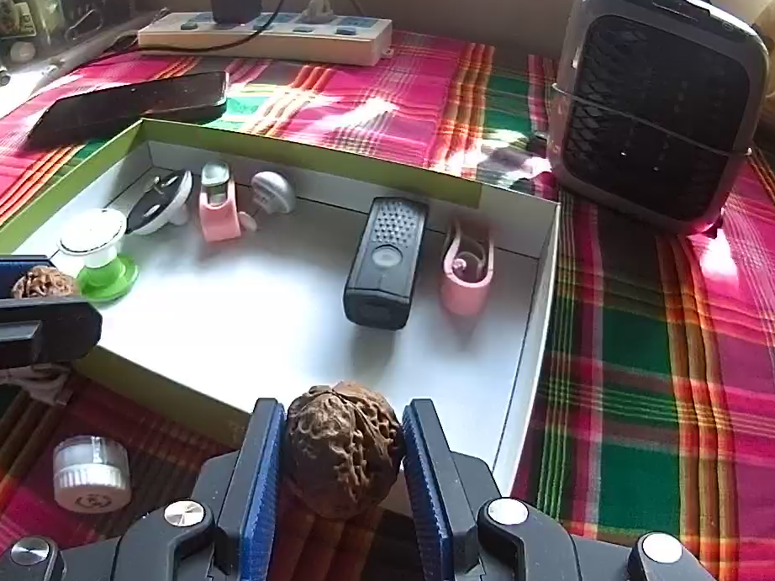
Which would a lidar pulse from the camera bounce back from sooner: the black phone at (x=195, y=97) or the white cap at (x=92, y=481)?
the white cap
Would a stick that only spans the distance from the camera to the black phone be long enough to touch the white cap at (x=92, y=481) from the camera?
yes
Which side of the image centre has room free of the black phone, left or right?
right
